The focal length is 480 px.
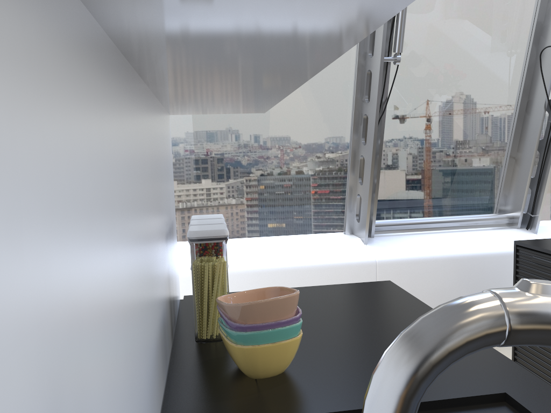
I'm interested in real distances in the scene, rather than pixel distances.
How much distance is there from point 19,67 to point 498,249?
3606 millimetres

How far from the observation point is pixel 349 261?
325 centimetres

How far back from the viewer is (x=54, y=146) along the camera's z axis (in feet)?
1.20

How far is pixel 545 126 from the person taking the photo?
12.0 ft

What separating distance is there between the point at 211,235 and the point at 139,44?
69 cm

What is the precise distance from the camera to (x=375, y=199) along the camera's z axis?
344cm

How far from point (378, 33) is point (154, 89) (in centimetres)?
227

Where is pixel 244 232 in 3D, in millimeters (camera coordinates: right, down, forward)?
(-239, 198, 3624)

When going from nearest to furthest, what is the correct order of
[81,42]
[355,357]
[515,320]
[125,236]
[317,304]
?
[515,320] → [81,42] → [125,236] → [355,357] → [317,304]

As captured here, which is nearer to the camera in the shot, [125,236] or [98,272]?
[98,272]

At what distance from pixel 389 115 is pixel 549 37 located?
1188 mm

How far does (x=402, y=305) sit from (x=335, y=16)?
1.21m

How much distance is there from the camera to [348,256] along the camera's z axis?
3.30 meters

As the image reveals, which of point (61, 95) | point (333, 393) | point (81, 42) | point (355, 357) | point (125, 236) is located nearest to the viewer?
point (61, 95)

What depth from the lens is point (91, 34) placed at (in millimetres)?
509

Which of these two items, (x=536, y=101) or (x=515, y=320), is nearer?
(x=515, y=320)

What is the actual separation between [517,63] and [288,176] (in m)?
1.84

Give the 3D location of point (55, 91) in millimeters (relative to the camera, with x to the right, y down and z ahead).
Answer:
(-172, -90, 373)

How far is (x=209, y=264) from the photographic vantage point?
1.29 m

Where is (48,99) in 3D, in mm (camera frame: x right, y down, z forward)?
(-169, -80, 355)

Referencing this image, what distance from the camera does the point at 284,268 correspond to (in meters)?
3.18

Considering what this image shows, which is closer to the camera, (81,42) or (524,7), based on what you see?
(81,42)

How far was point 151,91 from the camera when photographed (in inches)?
43.4
